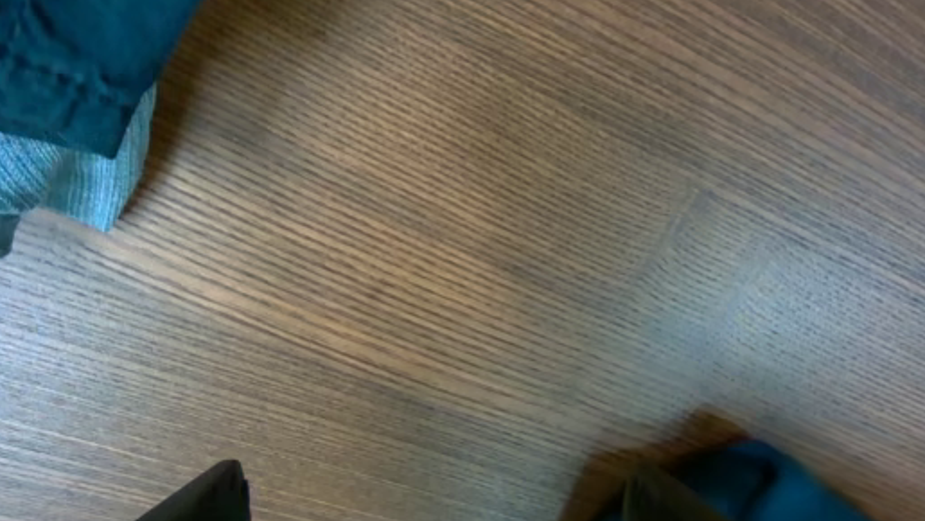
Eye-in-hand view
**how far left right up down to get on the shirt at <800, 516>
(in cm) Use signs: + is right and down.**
(13.7, 10.4)

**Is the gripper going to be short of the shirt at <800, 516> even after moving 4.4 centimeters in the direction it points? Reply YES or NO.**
YES.

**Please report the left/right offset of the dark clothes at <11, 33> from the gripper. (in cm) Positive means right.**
-6.7

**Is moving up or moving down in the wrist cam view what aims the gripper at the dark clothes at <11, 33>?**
up

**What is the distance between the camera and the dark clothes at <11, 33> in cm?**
9.1

